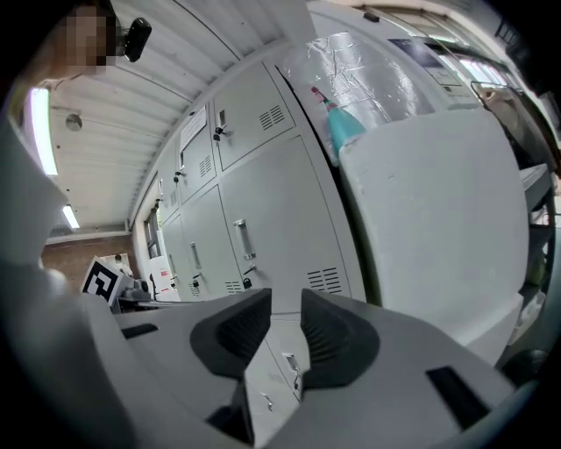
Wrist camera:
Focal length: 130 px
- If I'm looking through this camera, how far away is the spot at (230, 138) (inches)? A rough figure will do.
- It's roughly 14 in from the lens.
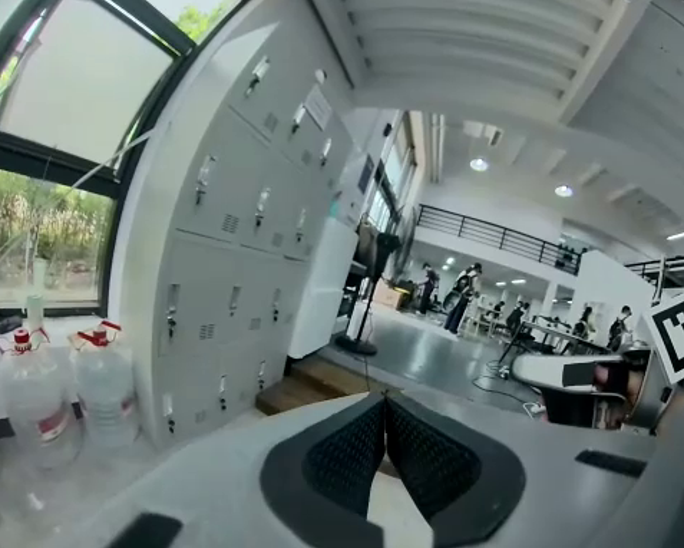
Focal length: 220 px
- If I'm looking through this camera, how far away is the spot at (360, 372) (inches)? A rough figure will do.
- It's roughly 67 in from the lens.
